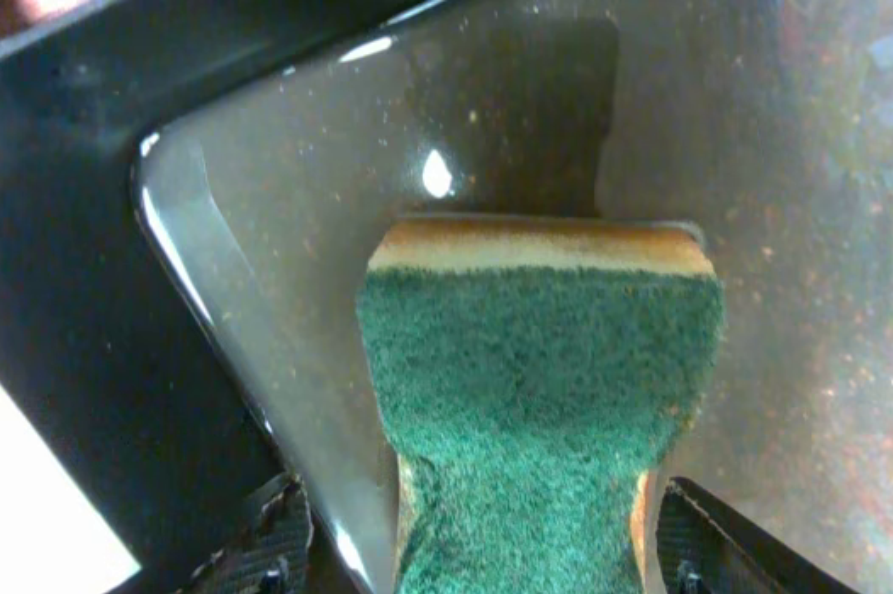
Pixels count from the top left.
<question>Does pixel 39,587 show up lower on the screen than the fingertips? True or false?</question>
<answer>True</answer>
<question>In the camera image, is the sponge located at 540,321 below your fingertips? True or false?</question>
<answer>False</answer>
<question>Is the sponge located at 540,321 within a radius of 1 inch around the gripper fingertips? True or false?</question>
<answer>False</answer>
